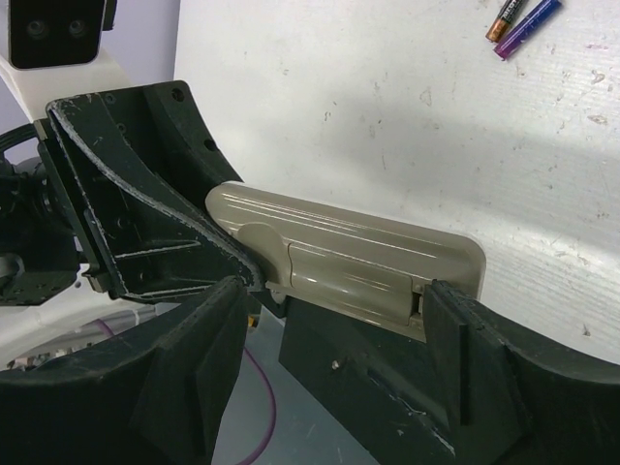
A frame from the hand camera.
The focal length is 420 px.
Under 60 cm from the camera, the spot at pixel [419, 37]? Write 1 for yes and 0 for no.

1

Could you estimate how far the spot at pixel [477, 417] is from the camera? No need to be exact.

9 cm

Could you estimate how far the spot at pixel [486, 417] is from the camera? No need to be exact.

8 cm

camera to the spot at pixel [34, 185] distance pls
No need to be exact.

26 cm

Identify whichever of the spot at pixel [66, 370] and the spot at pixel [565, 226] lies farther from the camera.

The spot at pixel [565, 226]

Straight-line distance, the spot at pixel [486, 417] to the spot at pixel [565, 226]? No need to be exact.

20 cm

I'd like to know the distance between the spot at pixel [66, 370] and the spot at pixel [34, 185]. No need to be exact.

24 cm

